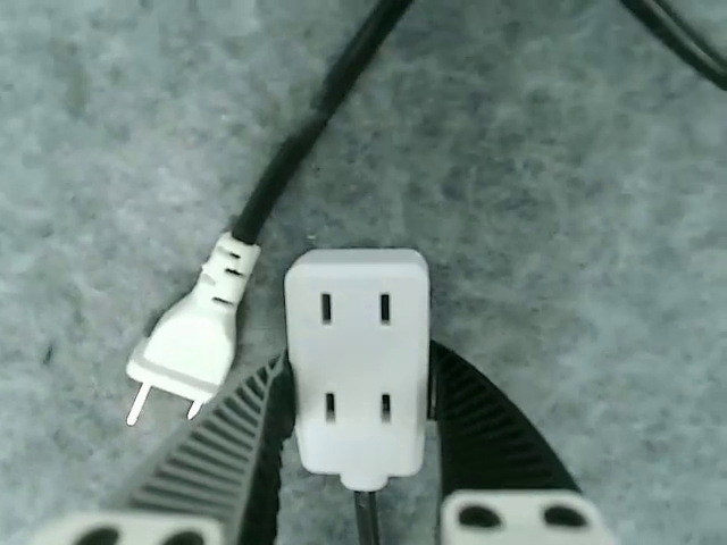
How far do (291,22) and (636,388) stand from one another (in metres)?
0.124

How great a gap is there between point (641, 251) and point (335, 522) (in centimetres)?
11.2

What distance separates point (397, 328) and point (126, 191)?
6.6 cm

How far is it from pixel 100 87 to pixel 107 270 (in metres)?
0.040

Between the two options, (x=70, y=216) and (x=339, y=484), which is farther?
(x=339, y=484)

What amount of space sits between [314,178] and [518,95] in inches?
1.84

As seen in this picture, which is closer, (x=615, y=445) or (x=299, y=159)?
(x=299, y=159)

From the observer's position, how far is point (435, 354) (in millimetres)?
116

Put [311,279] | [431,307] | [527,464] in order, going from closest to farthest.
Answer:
1. [527,464]
2. [311,279]
3. [431,307]

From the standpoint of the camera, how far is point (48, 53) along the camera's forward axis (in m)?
0.102

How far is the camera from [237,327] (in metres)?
0.126

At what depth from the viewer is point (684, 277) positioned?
0.126 metres

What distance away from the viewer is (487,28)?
10.3 cm

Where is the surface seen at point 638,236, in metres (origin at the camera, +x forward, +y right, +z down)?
(0.121, 0.065, -0.008)

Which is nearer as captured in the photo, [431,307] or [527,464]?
[527,464]

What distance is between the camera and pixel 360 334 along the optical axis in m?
0.109

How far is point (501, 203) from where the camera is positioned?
0.117 metres

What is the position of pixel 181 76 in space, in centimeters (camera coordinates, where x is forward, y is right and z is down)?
(10.4, -3.7, -3.9)

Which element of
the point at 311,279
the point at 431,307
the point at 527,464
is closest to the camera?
the point at 527,464

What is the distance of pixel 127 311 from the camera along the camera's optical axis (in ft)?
0.404

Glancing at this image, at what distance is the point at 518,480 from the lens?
80 millimetres

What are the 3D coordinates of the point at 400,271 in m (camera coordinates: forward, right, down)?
(0.104, 0.008, 0.000)

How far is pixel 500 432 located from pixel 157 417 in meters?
0.090
